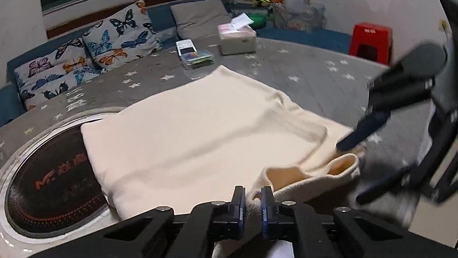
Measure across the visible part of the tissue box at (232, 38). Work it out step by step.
Actual size ≈ 8.6 cm
Endpoints: (220, 40), (256, 36)
Size in the image = √((256 - 220)² + (40 - 36)²) = 36 px
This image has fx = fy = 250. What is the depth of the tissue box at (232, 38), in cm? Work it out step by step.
Distance from the camera = focal length × actual size / size in the image = 250 × 8.6 / 36 = 59.7 cm
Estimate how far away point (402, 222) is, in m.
0.184
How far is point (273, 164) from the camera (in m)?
0.241
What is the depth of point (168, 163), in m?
0.235
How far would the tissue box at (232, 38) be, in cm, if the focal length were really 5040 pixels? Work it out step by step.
Distance from the camera = focal length × actual size / size in the image = 5040 × 8.6 / 36 = 1204.0 cm
